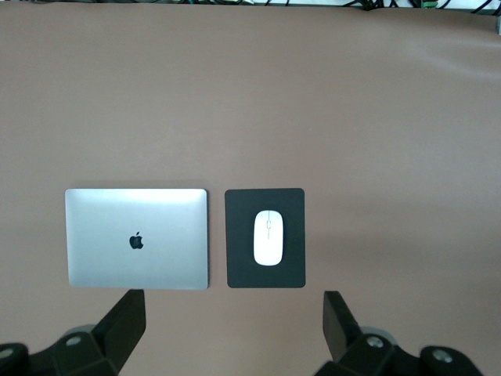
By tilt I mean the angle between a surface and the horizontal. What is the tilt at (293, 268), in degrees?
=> Approximately 1°
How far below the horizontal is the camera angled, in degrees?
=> Approximately 86°
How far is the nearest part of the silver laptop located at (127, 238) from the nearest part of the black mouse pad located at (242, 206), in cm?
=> Approximately 4 cm
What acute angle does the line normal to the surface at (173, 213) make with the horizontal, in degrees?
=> Approximately 89°
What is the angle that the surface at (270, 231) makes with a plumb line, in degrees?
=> Approximately 88°
